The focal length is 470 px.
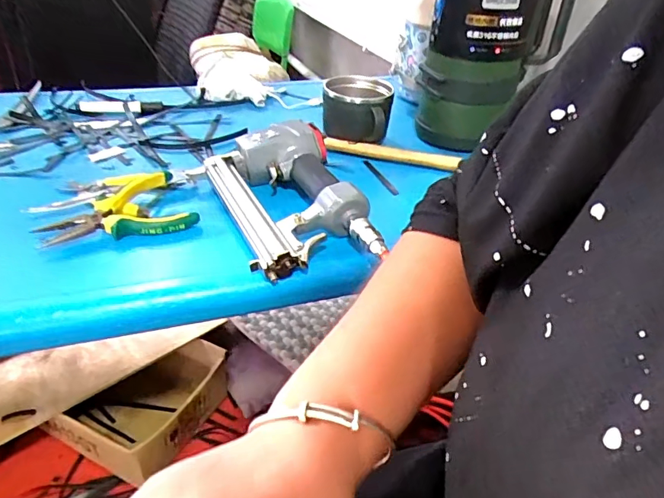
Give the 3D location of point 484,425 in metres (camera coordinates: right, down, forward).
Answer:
(0.062, 0.072, 0.191)

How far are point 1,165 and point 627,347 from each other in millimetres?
711

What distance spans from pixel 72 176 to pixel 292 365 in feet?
1.61

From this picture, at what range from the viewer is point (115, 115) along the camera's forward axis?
29.35 inches

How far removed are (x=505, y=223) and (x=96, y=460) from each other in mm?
815

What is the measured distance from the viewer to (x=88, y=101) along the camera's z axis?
0.78m

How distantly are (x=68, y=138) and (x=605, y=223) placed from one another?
2.335 feet

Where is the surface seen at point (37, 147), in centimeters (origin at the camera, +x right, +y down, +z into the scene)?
(-41.2, -14.2, 65.3)

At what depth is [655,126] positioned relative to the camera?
0.17 meters

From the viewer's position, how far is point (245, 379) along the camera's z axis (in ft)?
2.93

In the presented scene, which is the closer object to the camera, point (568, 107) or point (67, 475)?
point (568, 107)

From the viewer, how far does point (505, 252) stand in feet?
0.77

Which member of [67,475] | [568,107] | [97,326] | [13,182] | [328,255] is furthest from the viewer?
[67,475]

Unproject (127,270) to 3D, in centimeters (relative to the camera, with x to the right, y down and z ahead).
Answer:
(-20.7, 2.1, 47.5)

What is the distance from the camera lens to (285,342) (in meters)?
0.89

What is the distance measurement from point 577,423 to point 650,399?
2.3 centimetres

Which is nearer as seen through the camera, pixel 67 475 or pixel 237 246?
pixel 237 246

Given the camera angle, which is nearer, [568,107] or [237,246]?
[568,107]

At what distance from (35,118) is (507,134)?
2.293 feet

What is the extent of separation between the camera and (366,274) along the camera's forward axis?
47.6 cm

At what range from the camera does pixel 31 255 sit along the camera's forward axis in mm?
450

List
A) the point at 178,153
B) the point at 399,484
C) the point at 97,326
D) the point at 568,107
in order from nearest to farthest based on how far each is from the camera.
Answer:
the point at 568,107
the point at 399,484
the point at 97,326
the point at 178,153

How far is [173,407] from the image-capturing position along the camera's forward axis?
889 millimetres
